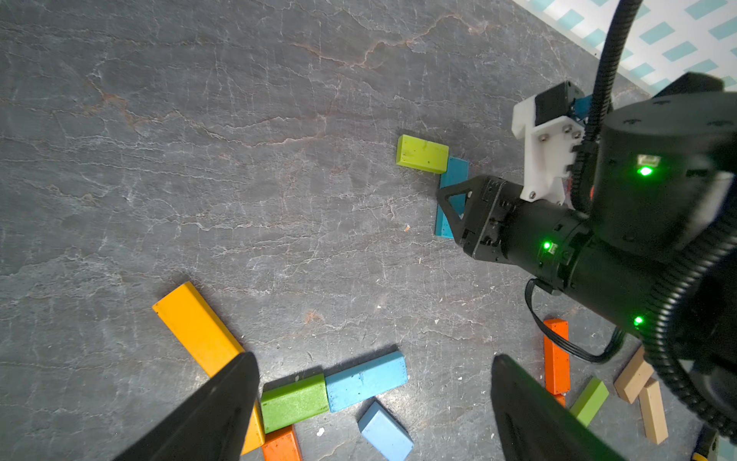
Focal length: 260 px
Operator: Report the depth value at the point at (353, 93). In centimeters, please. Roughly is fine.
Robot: Its depth is about 29 centimeters.
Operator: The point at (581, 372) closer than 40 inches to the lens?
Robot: yes
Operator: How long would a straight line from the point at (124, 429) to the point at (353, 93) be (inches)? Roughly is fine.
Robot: It comes to 14 inches.
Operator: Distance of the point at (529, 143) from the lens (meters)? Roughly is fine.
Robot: About 0.21 meters from the camera.
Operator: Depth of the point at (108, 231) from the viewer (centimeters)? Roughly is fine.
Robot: Approximately 22 centimeters.
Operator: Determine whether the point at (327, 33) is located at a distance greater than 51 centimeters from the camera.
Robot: no
